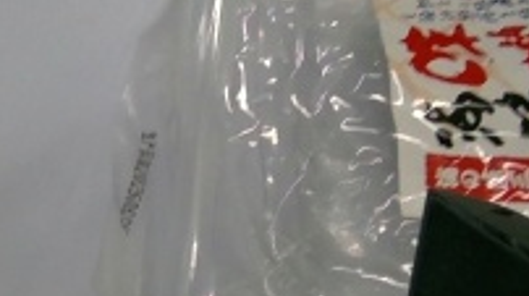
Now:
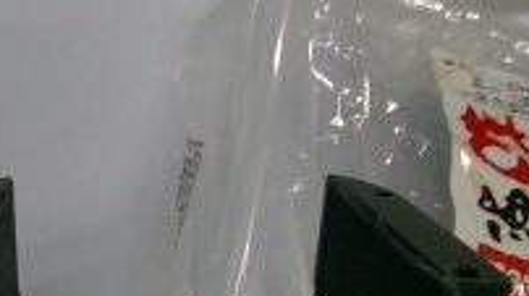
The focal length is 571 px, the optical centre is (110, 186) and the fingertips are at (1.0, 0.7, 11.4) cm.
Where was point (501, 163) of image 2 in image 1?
[447, 72]
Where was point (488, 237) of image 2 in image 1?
[437, 146]
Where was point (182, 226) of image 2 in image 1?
[137, 209]
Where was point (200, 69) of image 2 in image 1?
[150, 68]
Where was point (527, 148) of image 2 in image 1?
[478, 49]
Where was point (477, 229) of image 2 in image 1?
[424, 141]
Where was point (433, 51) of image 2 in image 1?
out of view
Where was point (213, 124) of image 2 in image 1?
[160, 114]
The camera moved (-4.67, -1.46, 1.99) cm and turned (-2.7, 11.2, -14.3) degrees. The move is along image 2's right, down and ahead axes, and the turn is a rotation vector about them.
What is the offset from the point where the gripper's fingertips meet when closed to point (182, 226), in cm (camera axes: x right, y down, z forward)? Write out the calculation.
Same point in image 1: (137, 209)
Lens distortion: small
Corrected for the turn = (137, 209) rotated by (2.7, -11.2, 14.3) degrees = (23, 174)
Disparity in x = 23 − 182 = -159 px
Pixels from centre = 23 − 110 = -87 px
Depth = (focal length × move right − pixels from centre × move ahead) / disparity = (571 × (-4.67) − (-87) × 1.99) / (-159) = (-2666.57 − (-173.13)) / (-159) = -2493.44 / (-159) = 15.7 cm
Right of the camera = (x − centre x) × depth / focal length = (182 − 110) × 15.7 / 571 = 2.0 cm
Down from the camera = (y − centre y) × depth / focal length = (226 − 186) × 15.7 / 571 = 1.1 cm
Offset = (right, down, depth) − fingertips = (2.0, 1.1, 15.7) − (1.0, 0.7, 11.4) = (1.0, 0.4, 4.3) cm
Between the fingers? no
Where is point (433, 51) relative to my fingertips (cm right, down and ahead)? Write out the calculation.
Same point in image 1: out of view, so can't triangulate
Depth by eye ≈ 19.9 cm
Right of the camera ≈ 11.4 cm
Down from the camera ≈ -4.8 cm
Offset = (right, down, depth) − fingertips = (11.4, -4.8, 19.9) − (1.0, 0.7, 11.4) = (10.4, -5.5, 8.5) cm
Between the fingers? no
